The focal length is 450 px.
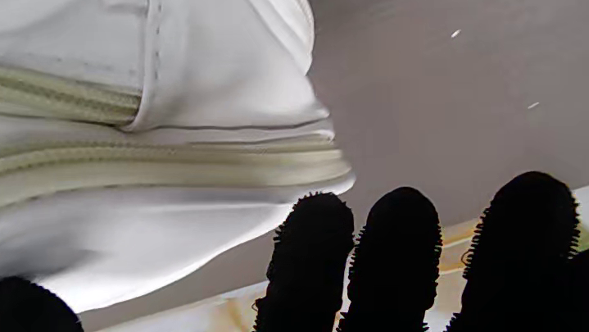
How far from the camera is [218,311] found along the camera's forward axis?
2.331 ft

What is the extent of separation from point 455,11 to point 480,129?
0.496ft

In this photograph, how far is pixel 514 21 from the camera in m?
0.228

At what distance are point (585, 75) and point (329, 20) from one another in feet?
0.658

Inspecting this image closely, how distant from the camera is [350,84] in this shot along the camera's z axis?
25.0cm

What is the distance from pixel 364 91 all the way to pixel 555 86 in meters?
0.143

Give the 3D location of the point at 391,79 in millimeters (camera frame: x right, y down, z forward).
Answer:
(54, -47, 252)

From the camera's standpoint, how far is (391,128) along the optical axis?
30.6 centimetres

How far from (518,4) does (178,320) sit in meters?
0.664

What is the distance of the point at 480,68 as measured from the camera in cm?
26.0

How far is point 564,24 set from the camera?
237 mm

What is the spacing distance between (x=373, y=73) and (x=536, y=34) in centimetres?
9.0

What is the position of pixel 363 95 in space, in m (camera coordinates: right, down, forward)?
(0.040, -0.039, 0.263)

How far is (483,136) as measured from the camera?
0.352 metres

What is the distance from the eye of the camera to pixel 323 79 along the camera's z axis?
242mm

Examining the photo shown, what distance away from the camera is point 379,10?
0.662 feet

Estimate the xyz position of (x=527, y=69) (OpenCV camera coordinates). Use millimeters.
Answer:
(143, -59, 272)
